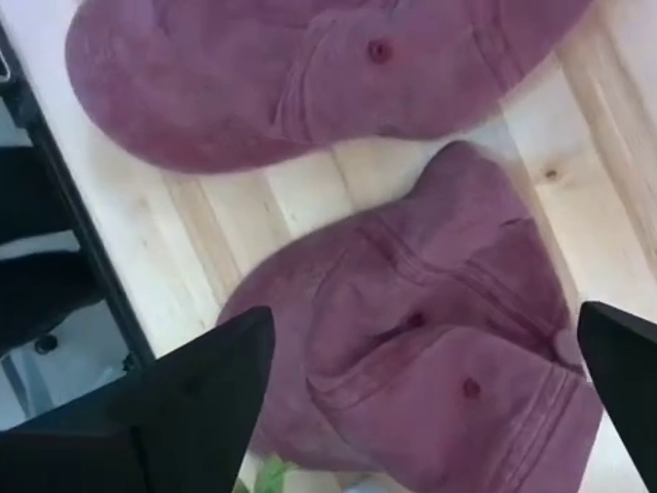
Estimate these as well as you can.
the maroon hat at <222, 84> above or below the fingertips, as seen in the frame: Above.
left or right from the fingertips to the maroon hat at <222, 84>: Left.
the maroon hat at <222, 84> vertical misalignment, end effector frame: 2.1 inches up.
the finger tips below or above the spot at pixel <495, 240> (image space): Below.
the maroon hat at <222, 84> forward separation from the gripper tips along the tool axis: 4.7 inches.
